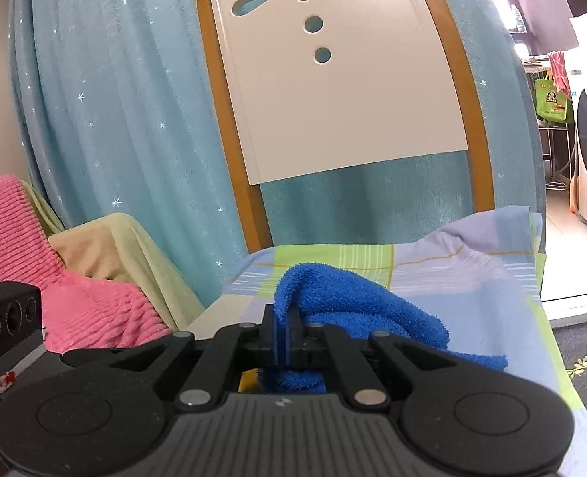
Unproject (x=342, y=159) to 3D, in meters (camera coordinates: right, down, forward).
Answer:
(0.067, -0.108, 0.394)

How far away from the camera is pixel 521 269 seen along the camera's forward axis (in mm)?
273

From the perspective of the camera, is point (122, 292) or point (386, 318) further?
point (122, 292)

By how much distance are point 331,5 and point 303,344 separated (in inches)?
16.81

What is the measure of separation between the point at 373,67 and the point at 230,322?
374 mm

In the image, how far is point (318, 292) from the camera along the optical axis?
14.0cm

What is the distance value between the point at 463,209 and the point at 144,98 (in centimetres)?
72.8

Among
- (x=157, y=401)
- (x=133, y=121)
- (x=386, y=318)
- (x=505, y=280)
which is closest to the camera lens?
(x=157, y=401)

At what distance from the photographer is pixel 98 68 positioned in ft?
2.062

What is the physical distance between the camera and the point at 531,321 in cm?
20.3

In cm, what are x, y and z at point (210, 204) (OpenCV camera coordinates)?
(-20.2, -8.3, 70.4)

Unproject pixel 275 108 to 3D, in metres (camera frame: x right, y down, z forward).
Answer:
(-0.025, -0.190, 0.408)

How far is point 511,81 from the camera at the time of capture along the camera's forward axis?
0.334m

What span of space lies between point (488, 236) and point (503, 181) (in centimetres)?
17.7

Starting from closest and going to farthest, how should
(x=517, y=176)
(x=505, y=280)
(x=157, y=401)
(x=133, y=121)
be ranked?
(x=157, y=401), (x=505, y=280), (x=517, y=176), (x=133, y=121)

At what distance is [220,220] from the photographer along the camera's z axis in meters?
0.715

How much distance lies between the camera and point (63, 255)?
80.5 centimetres

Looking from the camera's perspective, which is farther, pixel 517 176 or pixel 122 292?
pixel 122 292

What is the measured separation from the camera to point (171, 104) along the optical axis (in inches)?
24.16

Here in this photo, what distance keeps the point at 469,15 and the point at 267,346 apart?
529mm

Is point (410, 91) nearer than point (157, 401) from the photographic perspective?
No

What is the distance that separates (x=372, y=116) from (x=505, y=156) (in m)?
0.249

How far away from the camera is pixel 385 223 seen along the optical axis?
1.678 feet
